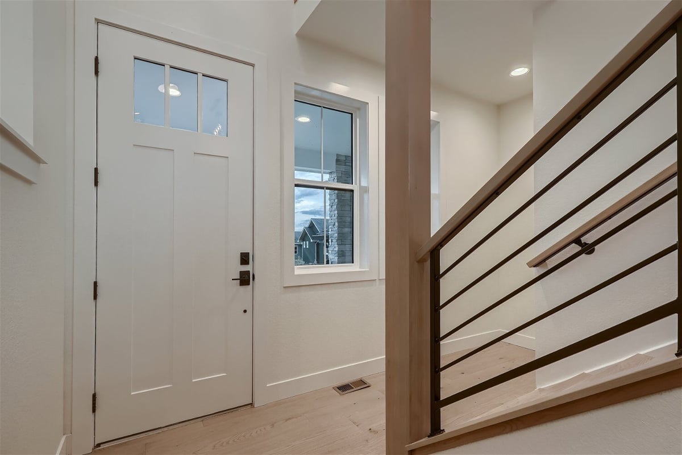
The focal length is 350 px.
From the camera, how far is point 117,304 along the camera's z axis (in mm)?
1999

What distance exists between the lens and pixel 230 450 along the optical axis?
1889mm

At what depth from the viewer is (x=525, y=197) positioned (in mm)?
3672

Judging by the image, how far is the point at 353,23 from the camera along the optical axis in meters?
2.49

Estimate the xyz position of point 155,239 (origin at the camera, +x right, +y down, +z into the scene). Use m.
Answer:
(-1.11, 0.07, 2.11)

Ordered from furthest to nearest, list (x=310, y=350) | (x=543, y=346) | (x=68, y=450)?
1. (x=310, y=350)
2. (x=543, y=346)
3. (x=68, y=450)

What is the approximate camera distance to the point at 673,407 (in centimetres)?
68

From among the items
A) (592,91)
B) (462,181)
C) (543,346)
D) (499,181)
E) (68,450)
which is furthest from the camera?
(462,181)

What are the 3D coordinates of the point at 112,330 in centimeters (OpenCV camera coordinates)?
(-128, 58, 198)

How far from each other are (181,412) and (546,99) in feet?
9.93

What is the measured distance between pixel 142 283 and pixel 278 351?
1.01m

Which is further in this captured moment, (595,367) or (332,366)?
(332,366)

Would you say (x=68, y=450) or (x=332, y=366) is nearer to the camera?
(x=68, y=450)

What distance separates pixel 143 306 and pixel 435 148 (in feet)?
9.25

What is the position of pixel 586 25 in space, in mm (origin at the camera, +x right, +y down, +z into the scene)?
(1453, -1195, 2092)

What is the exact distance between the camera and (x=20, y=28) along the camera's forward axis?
1426 mm

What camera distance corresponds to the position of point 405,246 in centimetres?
142

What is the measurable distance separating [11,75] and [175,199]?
3.06 feet

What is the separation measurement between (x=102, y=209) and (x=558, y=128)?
2171 millimetres

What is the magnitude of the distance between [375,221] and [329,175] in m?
0.55

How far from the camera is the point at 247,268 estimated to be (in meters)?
2.39

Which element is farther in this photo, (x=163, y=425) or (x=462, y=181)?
(x=462, y=181)

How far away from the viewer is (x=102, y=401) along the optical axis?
1.95 m
